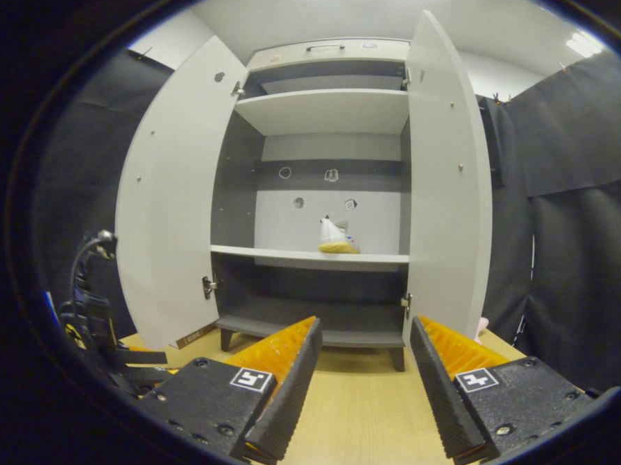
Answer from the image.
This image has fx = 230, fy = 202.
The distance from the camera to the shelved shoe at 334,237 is 0.448 m.
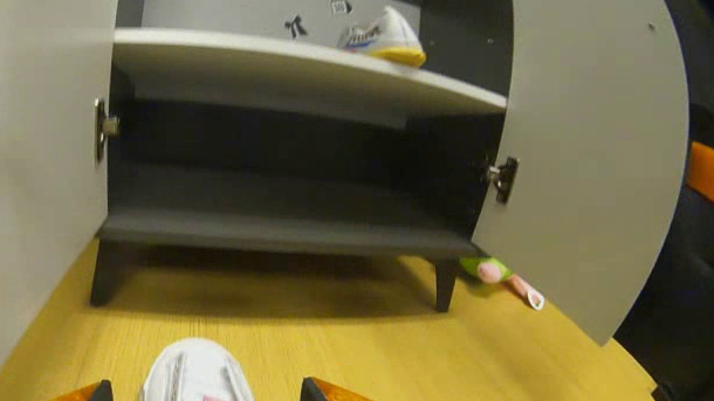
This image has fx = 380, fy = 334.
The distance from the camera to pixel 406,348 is 0.436 m.
